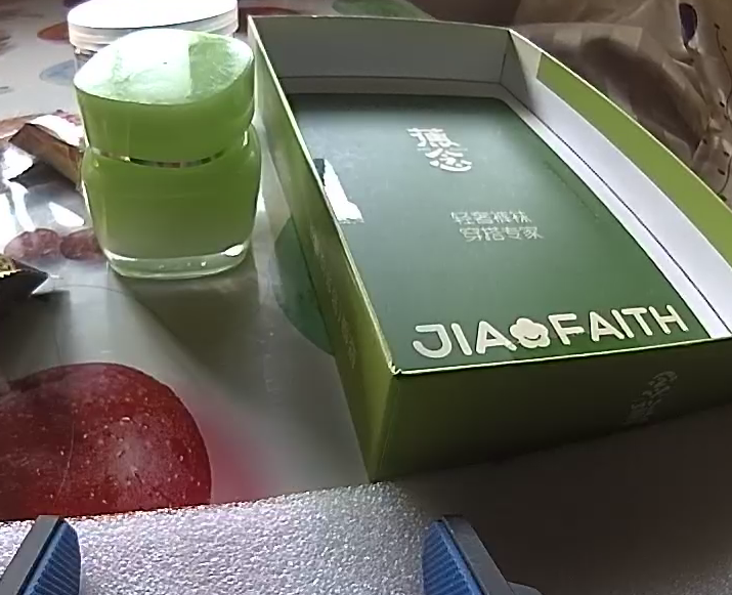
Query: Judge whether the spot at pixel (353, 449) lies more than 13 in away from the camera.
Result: No
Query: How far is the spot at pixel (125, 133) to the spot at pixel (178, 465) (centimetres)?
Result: 8.7 cm
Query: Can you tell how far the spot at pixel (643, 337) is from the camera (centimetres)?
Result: 19.1 cm
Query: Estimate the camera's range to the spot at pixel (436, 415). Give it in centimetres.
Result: 12.9 cm
